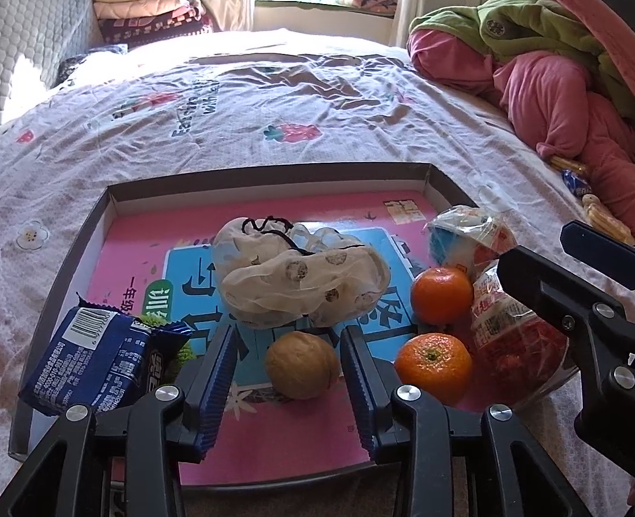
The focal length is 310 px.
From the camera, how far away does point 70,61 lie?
72.5cm

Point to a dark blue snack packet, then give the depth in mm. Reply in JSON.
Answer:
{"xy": [93, 361], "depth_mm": 98}

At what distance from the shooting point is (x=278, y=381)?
13.2 centimetres

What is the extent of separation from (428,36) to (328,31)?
78.37 inches

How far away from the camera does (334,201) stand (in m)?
0.27

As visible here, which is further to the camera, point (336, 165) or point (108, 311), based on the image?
point (336, 165)

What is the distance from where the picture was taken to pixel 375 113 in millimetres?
454

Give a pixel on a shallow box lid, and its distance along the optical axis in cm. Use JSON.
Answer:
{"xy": [428, 173], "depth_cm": 28.5}

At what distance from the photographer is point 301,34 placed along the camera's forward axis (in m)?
1.23

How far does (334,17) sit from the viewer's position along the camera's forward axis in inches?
84.43

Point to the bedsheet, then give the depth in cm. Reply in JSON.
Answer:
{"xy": [245, 107], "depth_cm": 41.8}

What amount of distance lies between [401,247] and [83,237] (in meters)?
0.24

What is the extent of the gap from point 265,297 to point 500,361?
11.8 centimetres

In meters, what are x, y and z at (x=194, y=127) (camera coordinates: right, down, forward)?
(-0.160, -0.173, 0.363)

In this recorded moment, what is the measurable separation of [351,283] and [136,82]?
26.13 inches

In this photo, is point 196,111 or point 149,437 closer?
point 149,437

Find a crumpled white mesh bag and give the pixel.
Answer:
(296, 277)

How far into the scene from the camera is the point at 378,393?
80 millimetres

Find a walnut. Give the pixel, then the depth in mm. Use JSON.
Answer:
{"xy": [302, 365], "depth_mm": 131}

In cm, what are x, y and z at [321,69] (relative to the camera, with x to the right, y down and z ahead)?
(1.5, -41.3, 60.1)

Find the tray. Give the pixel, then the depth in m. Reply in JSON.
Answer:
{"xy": [266, 181], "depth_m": 0.258}

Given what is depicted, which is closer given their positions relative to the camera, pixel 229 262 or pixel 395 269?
pixel 229 262

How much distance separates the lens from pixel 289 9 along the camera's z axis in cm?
201.9
